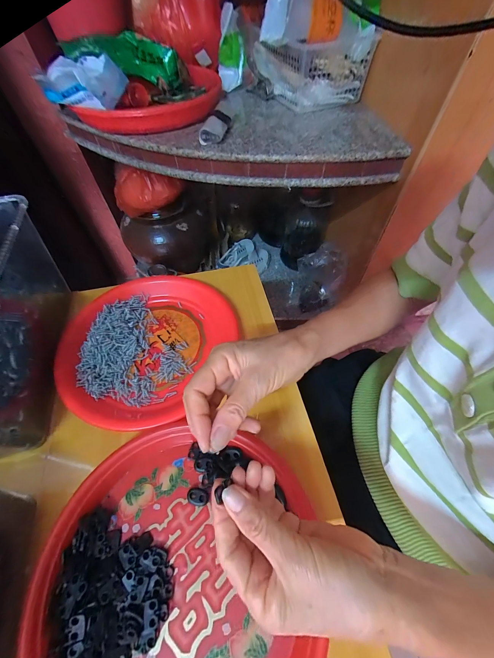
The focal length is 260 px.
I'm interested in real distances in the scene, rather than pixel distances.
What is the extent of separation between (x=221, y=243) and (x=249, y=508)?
1080 mm

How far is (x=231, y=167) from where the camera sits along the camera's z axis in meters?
0.552

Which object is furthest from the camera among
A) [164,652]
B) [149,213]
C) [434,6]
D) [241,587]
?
[149,213]

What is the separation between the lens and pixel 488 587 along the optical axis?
181 mm

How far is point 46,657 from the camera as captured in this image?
205mm

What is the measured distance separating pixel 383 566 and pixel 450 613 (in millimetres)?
44

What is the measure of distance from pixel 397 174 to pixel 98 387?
0.673 metres

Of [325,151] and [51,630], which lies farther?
[325,151]

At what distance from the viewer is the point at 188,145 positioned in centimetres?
53.1

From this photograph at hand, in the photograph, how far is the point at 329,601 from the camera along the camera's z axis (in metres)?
0.155

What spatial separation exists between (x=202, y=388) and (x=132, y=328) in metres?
0.216

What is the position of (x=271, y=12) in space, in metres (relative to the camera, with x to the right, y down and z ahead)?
(0.050, -0.638, 0.525)

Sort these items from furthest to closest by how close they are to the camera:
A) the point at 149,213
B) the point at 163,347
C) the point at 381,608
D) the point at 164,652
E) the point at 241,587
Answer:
the point at 149,213, the point at 163,347, the point at 164,652, the point at 241,587, the point at 381,608

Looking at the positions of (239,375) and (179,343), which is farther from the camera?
(179,343)

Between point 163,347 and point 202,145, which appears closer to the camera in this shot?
point 163,347

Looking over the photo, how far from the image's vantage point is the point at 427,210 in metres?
0.568

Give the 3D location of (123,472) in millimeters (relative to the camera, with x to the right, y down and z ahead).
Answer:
(-132, 154, 280)

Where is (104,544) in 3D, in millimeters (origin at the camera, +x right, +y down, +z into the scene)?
(-132, 200, 242)

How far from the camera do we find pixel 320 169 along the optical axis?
0.531 metres

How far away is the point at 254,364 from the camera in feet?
0.717

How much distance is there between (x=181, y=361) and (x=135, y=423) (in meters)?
0.094

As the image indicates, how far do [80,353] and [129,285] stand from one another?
12.4 cm

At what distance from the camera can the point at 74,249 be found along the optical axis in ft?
3.321
